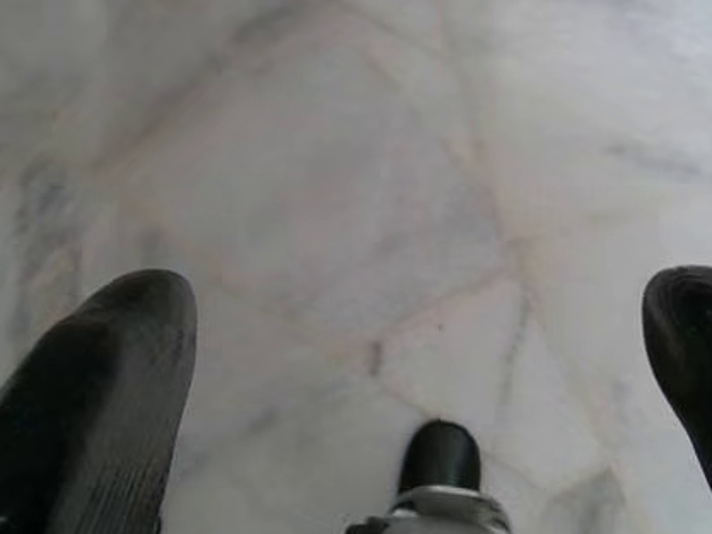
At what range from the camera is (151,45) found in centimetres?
79.4

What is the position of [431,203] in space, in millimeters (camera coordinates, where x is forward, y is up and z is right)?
(686, 62, 72)

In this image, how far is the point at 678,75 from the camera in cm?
68.2

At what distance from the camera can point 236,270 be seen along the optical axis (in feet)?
2.295

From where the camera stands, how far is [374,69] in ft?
2.333

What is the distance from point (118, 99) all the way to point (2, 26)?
19.7 cm

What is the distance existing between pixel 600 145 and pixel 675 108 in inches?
3.16

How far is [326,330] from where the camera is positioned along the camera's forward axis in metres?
0.681

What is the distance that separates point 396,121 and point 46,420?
664 mm

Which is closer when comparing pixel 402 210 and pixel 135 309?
pixel 135 309

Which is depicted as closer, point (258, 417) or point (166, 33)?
point (258, 417)

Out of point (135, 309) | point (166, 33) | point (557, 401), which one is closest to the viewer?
point (135, 309)

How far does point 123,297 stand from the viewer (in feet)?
0.272

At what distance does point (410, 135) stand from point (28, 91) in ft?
1.539

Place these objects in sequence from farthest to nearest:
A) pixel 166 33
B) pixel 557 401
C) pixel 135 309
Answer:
pixel 166 33 > pixel 557 401 > pixel 135 309

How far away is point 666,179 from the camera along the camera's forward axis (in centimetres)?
66.9

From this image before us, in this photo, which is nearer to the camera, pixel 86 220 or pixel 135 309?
pixel 135 309

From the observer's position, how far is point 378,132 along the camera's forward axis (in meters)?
0.702

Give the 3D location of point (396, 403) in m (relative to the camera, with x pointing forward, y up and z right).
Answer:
(0.665, -0.130, 0.037)

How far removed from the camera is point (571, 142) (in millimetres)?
682

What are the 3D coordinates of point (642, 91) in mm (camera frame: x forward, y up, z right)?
(683, 171, 278)

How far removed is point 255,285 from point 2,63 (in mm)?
443

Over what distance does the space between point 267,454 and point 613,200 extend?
0.413 metres
